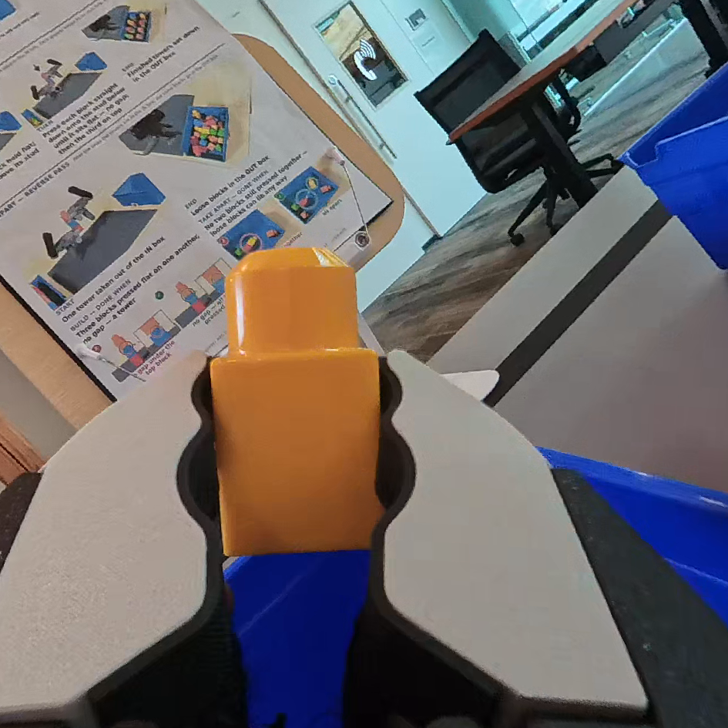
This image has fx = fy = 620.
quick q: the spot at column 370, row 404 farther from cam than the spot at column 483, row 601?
yes
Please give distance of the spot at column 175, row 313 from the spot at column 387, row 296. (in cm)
464.7 cm
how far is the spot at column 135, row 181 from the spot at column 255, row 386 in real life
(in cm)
43.9 cm
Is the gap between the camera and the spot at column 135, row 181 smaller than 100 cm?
yes
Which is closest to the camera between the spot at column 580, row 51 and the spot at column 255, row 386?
the spot at column 255, row 386
